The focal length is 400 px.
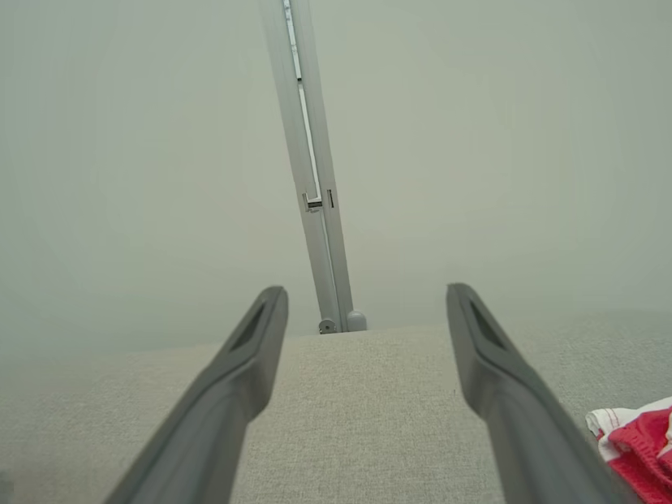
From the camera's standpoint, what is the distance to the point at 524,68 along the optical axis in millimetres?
646

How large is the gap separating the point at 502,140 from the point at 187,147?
56.1 centimetres

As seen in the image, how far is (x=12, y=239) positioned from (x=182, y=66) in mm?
523

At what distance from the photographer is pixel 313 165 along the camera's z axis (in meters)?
0.74

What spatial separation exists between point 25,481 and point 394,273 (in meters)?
0.61

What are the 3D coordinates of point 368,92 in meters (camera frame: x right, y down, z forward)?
(0.057, -0.270, 0.688)

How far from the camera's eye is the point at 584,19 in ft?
2.01

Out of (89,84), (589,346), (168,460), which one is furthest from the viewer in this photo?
(89,84)

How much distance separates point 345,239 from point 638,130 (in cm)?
53.6

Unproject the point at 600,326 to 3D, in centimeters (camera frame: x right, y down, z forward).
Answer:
(30.9, 8.7, 44.9)

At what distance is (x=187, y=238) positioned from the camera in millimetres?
802

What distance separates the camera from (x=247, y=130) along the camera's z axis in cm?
72.4

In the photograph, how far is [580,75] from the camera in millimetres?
638

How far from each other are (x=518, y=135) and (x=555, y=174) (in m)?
0.10

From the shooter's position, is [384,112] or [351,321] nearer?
[384,112]

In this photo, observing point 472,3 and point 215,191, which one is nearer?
point 472,3

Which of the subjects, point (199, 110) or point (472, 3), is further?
point (199, 110)

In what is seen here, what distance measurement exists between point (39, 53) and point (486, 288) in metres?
0.92

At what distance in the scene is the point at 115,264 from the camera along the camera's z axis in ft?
2.75

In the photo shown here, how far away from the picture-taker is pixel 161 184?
2.533 ft

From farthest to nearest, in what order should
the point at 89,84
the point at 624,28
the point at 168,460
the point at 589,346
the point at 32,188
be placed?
the point at 32,188 → the point at 89,84 → the point at 624,28 → the point at 589,346 → the point at 168,460

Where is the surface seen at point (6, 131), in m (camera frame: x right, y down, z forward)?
(-0.623, -0.227, 0.770)

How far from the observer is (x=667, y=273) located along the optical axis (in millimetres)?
720
